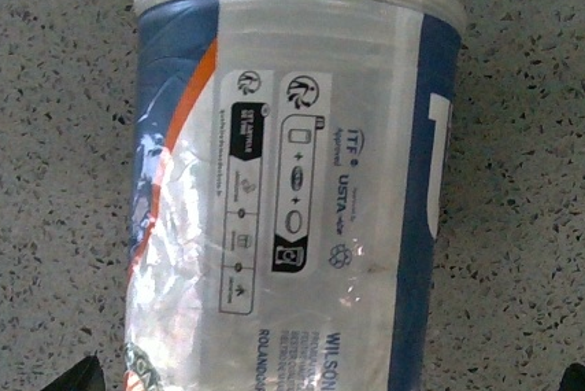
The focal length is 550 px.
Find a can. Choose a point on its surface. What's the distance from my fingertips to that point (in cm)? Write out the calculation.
Where the fingertips would meet: pixel (318, 376), depth ≈ 10.0 cm
Can: pixel (297, 76), depth ≈ 9.1 cm
Forward = object depth - fingertip depth = 9.1 - 10.0 = -0.9 cm
Right of the fingertips ≈ -0.4 cm
Down from the fingertips ≈ -5.2 cm
Distance = sqrt(forward^2 + right^2 + down^2) = sqrt((-0.9)^2 + (-0.4)^2 + (-5.2)^2) = 5.3 cm
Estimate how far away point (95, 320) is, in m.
0.179
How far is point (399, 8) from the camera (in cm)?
9.2
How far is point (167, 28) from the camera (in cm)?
9.6
